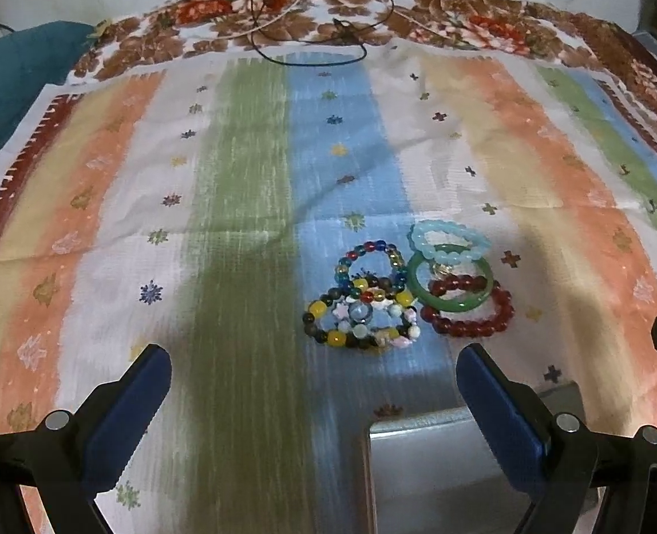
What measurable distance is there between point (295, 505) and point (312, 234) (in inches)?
8.83

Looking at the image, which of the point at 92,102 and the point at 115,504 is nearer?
the point at 115,504

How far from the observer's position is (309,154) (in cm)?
37.9

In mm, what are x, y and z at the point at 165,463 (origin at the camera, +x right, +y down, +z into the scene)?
(-112, 140, 200)

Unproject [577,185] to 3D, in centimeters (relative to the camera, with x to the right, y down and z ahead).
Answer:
(32.2, -9.9, 36.1)

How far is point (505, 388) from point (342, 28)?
711mm

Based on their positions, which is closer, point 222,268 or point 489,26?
point 222,268

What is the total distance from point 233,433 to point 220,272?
137 millimetres

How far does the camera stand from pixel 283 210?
0.34m

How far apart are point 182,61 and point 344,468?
0.66m

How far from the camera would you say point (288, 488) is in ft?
0.65

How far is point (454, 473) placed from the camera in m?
0.20

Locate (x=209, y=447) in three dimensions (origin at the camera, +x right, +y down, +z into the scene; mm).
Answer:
(-81, 126, 211)

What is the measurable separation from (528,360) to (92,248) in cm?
41.9

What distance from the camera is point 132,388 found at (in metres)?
0.08

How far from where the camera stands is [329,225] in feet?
1.06

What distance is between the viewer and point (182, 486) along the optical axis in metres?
0.19

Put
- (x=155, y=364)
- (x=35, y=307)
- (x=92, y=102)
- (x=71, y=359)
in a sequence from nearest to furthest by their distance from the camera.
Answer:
(x=155, y=364) < (x=71, y=359) < (x=35, y=307) < (x=92, y=102)

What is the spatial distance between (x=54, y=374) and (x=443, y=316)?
33.7 centimetres

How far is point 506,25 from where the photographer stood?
604 millimetres

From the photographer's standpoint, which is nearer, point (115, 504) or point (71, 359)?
point (115, 504)

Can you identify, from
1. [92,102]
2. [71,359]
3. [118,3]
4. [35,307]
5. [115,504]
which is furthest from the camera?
[118,3]

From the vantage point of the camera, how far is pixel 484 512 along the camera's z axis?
0.606 ft
